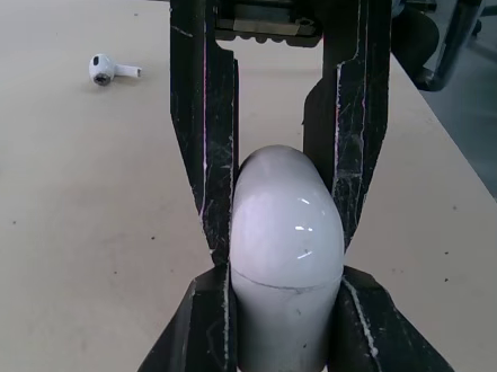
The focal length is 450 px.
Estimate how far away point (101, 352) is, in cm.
15.1
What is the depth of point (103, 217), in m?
0.19
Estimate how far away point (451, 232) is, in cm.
19.0
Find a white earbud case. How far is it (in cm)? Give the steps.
Location: (285, 249)
Opposite edges: (231, 269), (343, 269)
Apparent span = 343 - 231 = 112 px
Physical span ≈ 1.9 cm
Depth = focal length × physical span / apparent span = 450 × 1.9 / 112 = 7.6 cm
